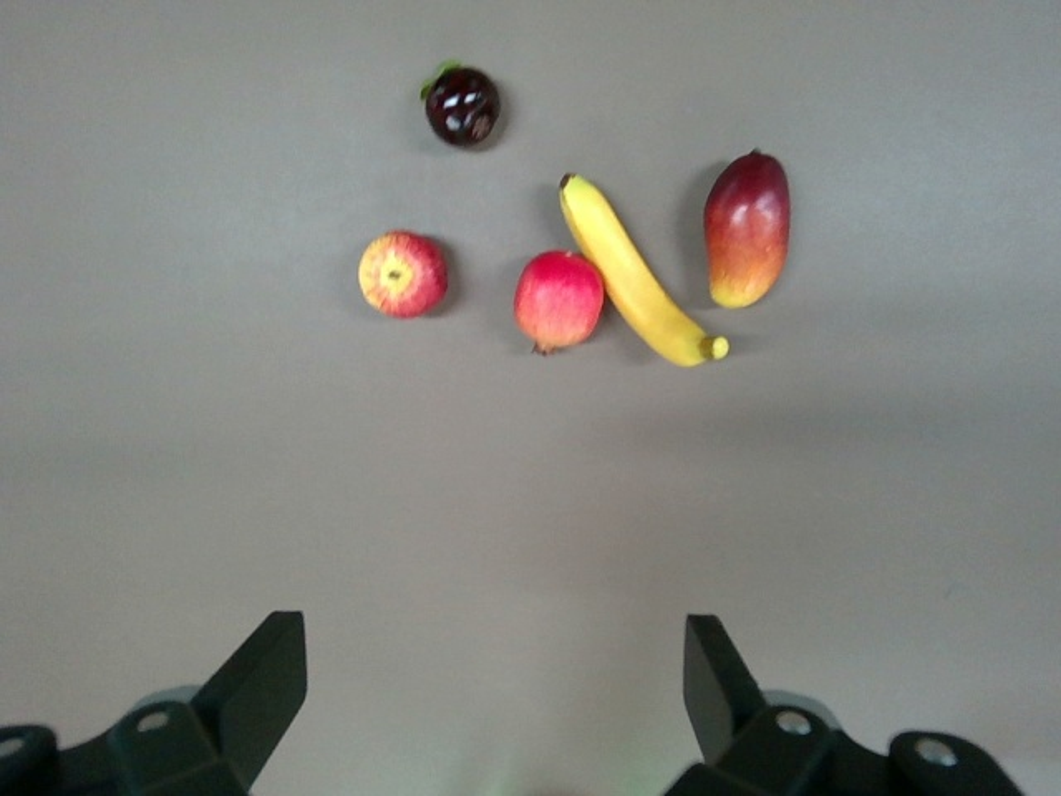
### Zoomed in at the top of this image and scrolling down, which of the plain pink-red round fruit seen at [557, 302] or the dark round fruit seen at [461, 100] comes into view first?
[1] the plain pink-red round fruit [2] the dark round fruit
[2]

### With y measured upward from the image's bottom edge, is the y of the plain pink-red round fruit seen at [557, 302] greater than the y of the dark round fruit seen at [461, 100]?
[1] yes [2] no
[2]

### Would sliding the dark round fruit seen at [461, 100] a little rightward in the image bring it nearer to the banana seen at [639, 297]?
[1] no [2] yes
[2]

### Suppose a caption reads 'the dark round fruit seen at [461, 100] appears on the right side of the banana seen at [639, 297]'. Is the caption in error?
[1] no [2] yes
[2]

